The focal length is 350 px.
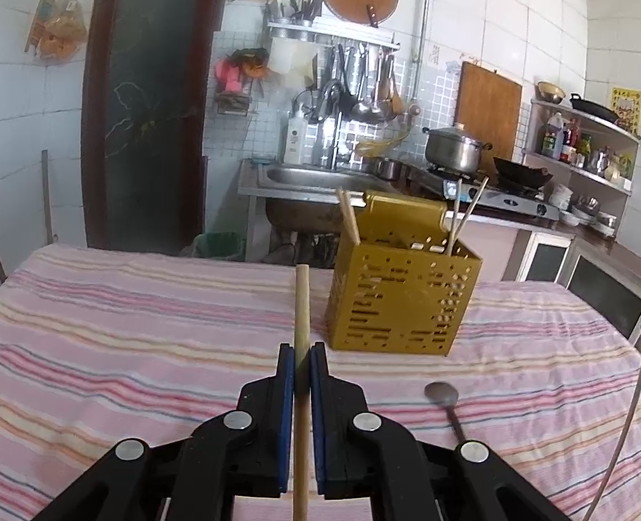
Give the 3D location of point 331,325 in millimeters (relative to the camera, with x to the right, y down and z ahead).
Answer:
(13, 73, 386)

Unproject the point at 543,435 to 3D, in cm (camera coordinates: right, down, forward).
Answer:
(23.9, 18.1, 27.5)

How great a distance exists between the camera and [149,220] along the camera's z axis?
1.570 m

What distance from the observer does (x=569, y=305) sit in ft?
1.813

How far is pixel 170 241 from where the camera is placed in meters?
1.633

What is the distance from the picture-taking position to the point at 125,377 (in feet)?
0.888

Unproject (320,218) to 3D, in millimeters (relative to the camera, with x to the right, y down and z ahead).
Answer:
(0, -141, 1176)

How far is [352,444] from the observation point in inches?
2.79

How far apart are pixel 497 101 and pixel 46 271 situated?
202.2cm

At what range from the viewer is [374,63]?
4.562 feet

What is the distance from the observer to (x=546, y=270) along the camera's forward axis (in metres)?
1.401

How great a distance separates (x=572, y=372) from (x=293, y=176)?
1.124 m

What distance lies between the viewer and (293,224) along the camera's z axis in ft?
3.888

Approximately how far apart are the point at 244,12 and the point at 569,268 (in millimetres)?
1912

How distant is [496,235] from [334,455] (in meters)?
1.457

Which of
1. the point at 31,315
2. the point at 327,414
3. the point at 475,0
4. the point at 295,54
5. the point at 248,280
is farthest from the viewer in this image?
the point at 475,0

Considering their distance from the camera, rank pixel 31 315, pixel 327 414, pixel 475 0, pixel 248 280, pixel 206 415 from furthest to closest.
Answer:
1. pixel 475 0
2. pixel 248 280
3. pixel 31 315
4. pixel 206 415
5. pixel 327 414

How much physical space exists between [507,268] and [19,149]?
2287 mm

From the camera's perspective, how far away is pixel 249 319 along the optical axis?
40.0cm

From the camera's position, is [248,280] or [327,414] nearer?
[327,414]

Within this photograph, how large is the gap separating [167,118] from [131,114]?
0.188 meters

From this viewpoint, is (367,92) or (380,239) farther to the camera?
(367,92)
